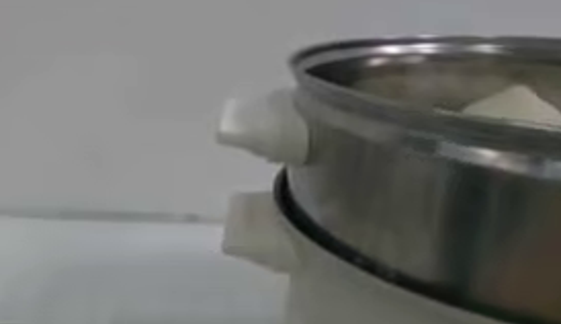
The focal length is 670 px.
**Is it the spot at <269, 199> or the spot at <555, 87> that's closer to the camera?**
the spot at <269, 199>

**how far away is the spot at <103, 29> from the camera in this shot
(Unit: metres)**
approximately 0.658 metres

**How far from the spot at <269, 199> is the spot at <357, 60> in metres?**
approximately 0.107 metres

